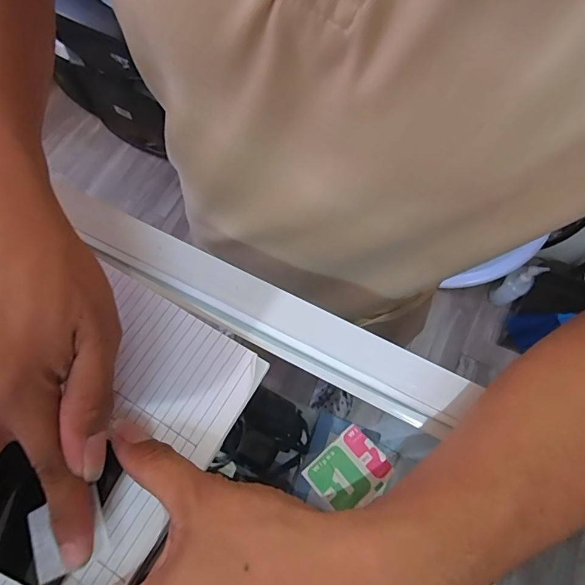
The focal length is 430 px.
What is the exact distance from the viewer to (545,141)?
0.564ft

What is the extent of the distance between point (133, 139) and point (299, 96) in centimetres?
148.0

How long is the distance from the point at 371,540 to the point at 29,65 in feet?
0.997

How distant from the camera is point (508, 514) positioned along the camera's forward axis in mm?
180

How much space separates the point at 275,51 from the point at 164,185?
143.2 cm

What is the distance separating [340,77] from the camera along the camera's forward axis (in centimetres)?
17.6

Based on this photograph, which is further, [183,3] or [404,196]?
[404,196]

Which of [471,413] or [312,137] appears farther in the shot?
[471,413]

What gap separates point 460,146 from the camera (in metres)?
0.181

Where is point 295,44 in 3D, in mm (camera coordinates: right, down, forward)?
(1, -99, 173)

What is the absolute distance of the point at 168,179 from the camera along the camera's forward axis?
152.2cm

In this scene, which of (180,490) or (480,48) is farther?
(180,490)

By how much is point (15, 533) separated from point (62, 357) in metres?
0.123

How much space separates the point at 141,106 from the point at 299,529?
1394 millimetres

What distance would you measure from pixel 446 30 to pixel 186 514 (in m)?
0.217

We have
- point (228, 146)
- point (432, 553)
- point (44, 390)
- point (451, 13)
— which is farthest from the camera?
point (228, 146)

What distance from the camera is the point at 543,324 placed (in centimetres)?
123.9

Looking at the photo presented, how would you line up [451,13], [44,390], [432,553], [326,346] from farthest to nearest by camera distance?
[326,346] → [44,390] → [432,553] → [451,13]

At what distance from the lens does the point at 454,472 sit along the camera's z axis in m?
0.193

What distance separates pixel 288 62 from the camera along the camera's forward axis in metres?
0.180

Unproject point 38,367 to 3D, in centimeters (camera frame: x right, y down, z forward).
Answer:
(-11.1, 3.3, 19.0)

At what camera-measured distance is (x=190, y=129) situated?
0.254 meters

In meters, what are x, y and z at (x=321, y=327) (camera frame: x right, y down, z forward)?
(0.018, 0.022, 0.271)
